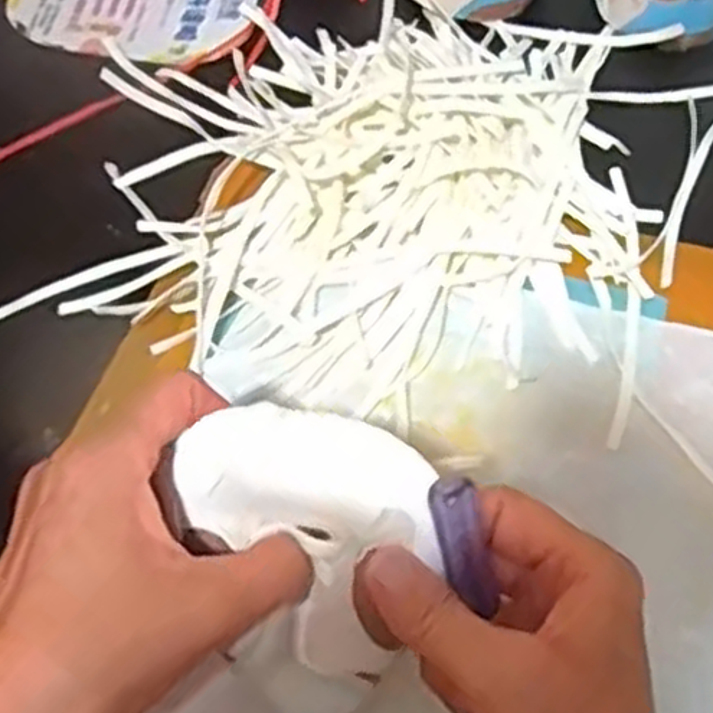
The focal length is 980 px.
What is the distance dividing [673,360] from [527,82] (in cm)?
20.5

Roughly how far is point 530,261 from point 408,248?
0.065 meters

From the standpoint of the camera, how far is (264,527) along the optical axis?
1.089 ft

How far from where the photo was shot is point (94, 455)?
31.0 centimetres

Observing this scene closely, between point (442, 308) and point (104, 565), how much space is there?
248mm

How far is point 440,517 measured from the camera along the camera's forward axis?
29.6 cm

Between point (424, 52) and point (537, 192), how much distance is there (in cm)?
14.6

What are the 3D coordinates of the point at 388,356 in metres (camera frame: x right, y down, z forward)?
(0.017, 0.000, 0.489)

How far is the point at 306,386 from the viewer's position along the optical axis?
485mm

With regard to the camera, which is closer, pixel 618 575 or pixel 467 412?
pixel 618 575

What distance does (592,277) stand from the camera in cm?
50.6

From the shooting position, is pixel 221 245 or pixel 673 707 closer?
pixel 673 707

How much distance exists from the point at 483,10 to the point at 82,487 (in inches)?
17.86

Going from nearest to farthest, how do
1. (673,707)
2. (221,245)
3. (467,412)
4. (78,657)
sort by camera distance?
(78,657) < (673,707) < (467,412) < (221,245)

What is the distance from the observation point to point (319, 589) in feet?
1.064

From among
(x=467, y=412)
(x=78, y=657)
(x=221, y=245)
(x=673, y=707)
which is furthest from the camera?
(x=221, y=245)

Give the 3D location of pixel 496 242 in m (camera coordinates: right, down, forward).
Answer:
(0.074, -0.060, 0.509)

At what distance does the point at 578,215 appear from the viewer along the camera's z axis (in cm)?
52.5

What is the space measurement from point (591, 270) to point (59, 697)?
33.5cm

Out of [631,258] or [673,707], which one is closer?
[673,707]

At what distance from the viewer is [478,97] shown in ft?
1.832

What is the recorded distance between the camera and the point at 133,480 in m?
0.310

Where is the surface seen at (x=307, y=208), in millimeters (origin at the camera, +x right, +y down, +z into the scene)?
(-25, -80, 538)
